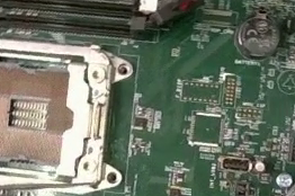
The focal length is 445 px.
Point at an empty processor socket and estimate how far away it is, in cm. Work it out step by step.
Location: (26, 115)
Opposite edges: (24, 183), (36, 42)
Size in the image = sqrt((36 - 24)^2 + (183 - 42)^2) = 142 px
Real size: about 7.4 cm
Depth = focal length * real size / size in the image = 445 * 7.4 / 142 = 23.2 cm
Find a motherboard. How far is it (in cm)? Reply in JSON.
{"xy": [206, 132], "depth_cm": 22.9}
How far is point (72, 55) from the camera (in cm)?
22.8
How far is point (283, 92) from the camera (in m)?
0.228
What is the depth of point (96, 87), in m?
0.226
